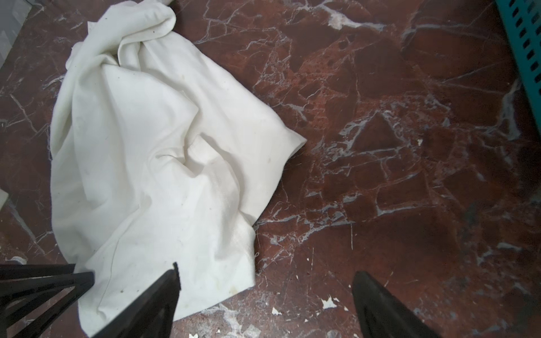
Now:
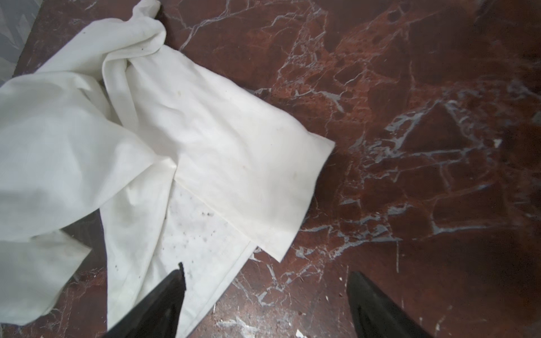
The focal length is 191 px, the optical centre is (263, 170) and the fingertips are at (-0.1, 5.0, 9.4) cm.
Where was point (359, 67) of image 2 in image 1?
[318, 84]
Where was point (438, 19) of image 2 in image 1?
[375, 48]
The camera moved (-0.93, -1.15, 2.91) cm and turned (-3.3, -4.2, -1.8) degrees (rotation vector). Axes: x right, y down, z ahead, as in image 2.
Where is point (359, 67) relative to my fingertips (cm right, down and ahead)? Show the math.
Match in image 1: (318, 84)
Lens distortion: small
Without the rotation = (318, 84) rotated by (3.3, 4.2, 1.8) degrees = (338, 70)
Shift in x = 338 - 359 = -21 px
Pixels from centre = 338 - 263 = 75 px
Depth = (focal length · move right - pixels from centre · move ahead) / shift = (191 · (-0.93) - 75 · 2.91) / (-21) = (-177.63 - 218.25) / (-21) = -395.88 / (-21) = 18.9 cm
Right of the camera ≈ 9.5 cm
Down from the camera ≈ -9.6 cm
Offset = (right, down, depth) - fingertips = (9.5, -9.6, 18.9) - (-0.1, 5.0, 9.4) = (9.6, -14.6, 9.5) cm
Between the fingers? no
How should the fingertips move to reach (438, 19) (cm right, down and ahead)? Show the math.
Match in image 1: (375, 48)
Lens distortion: small
Without the rotation = (375, 48) rotated by (3.3, 4.2, 1.8) degrees = (404, 29)
Shift in x = 404 - 438 = -34 px
Pixels from centre = 404 - 263 = 141 px
Depth = (focal length · move right - pixels from centre · move ahead) / shift = (191 · (-0.93) - 141 · 2.91) / (-34) = (-177.63 - 410.31) / (-34) = -587.94 / (-34) = 17.3 cm
Right of the camera ≈ 15.9 cm
Down from the camera ≈ -12.8 cm
Offset = (right, down, depth) - fingertips = (15.9, -12.8, 17.3) - (-0.1, 5.0, 9.4) = (16.0, -17.8, 7.9) cm
Between the fingers? no
